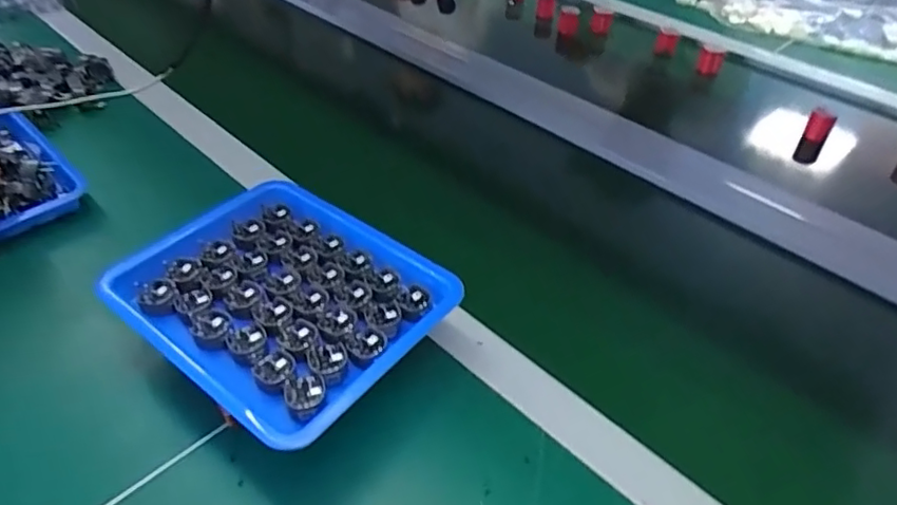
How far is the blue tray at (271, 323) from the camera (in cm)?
45.6
